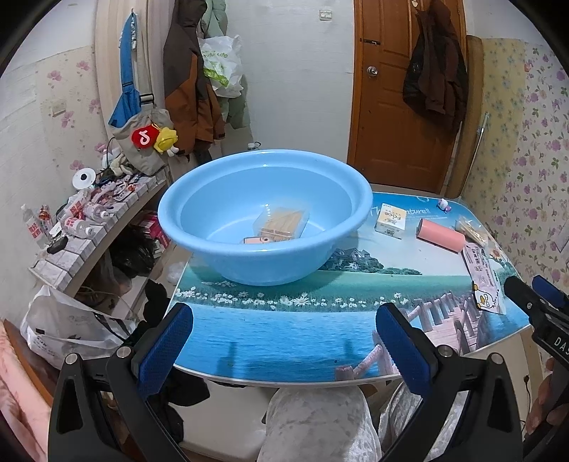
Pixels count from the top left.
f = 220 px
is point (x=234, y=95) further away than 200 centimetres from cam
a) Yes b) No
b)
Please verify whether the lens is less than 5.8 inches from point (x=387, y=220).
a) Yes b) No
b)
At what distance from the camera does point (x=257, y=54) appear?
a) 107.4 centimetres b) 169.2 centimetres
a)
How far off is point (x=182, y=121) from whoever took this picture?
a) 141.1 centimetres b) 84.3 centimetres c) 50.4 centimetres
b)
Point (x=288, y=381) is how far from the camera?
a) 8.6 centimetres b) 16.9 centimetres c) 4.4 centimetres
b)
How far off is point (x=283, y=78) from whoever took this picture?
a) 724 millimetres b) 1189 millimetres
b)
